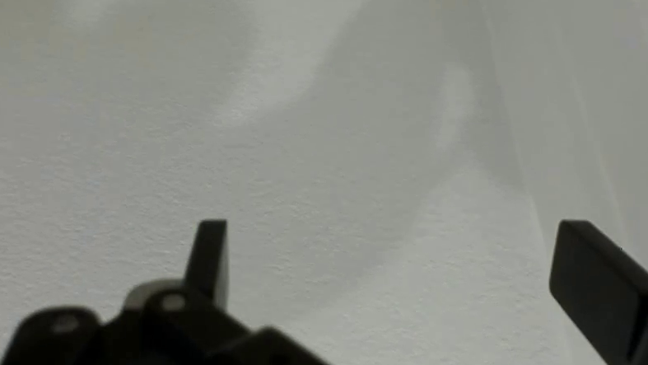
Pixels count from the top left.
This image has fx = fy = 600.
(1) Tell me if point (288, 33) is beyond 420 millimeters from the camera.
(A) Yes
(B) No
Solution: (A) Yes
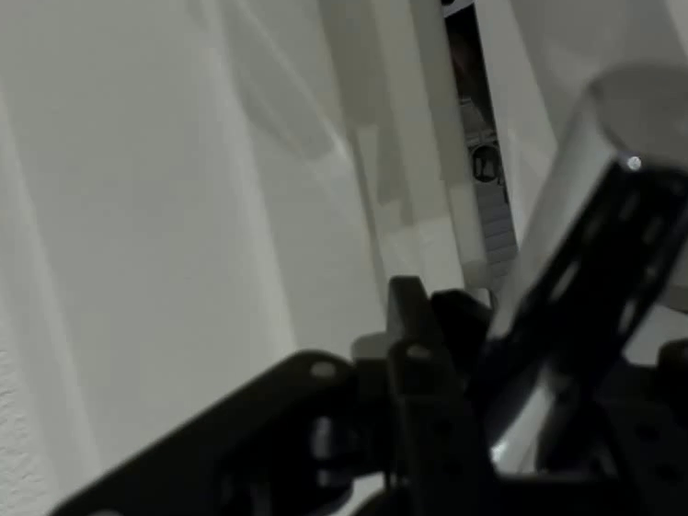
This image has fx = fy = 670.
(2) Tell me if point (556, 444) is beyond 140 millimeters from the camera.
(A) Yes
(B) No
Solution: (B) No
